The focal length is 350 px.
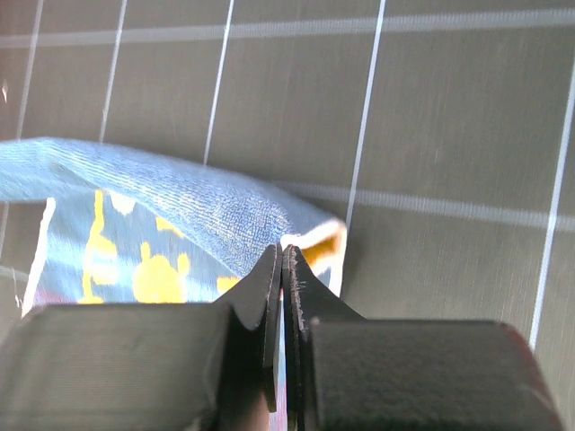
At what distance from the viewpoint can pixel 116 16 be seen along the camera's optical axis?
29.2cm

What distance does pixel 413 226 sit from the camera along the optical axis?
0.20m

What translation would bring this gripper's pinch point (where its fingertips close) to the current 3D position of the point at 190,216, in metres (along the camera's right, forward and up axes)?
(-0.056, 0.061, 0.017)

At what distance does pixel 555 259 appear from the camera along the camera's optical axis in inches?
6.99

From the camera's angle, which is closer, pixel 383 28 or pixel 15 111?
pixel 383 28

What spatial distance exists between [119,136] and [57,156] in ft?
0.16

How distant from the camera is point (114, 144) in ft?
0.93

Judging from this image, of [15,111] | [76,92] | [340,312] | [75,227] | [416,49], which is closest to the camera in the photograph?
[340,312]

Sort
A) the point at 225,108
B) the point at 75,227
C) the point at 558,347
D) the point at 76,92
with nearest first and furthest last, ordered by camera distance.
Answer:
the point at 558,347 → the point at 225,108 → the point at 75,227 → the point at 76,92

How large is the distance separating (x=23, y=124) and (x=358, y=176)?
315 mm

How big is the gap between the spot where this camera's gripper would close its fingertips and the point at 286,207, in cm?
5.0

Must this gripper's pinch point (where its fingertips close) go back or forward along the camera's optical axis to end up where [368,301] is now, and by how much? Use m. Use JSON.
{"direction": "forward", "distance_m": 0.059}

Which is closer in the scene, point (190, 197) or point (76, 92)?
point (190, 197)

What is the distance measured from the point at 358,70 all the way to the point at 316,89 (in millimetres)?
28

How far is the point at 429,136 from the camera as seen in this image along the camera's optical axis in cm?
20.2

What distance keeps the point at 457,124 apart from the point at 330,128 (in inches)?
2.90

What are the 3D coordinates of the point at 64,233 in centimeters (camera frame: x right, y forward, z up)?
(-17.7, 27.5, -1.4)

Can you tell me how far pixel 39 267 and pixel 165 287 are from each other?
0.12 m

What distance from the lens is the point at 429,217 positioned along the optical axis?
0.655 feet

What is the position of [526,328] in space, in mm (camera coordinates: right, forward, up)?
(123, 180, -58)

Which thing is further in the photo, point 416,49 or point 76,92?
point 76,92

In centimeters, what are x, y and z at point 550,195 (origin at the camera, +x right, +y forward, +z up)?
(13.5, 18.0, 1.0)

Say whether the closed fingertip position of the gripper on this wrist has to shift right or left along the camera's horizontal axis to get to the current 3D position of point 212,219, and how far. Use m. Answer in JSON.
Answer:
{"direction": "left", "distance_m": 0.042}

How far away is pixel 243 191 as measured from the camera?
0.21m

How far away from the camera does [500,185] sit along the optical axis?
0.19 metres

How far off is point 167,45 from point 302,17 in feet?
0.36

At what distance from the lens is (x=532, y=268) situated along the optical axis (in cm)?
18.1
